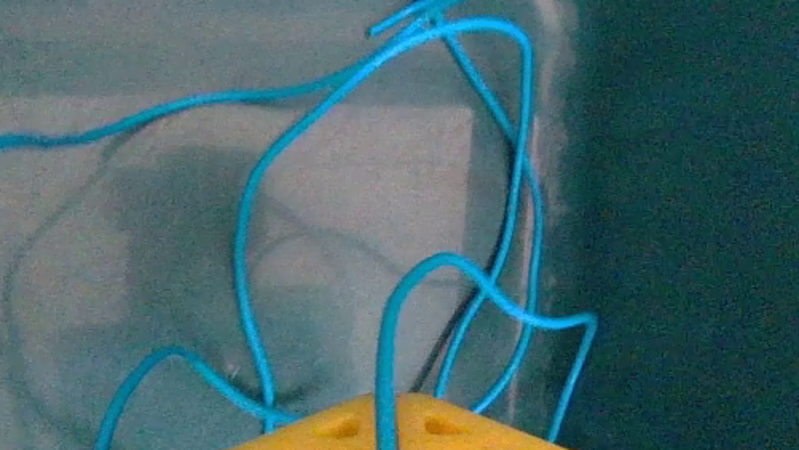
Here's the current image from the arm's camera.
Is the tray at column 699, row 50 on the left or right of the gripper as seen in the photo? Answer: right
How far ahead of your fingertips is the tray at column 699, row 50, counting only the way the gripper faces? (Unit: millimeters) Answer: about 44 mm
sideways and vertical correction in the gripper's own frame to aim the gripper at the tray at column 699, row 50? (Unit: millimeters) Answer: 55 mm to the right, 46 mm up
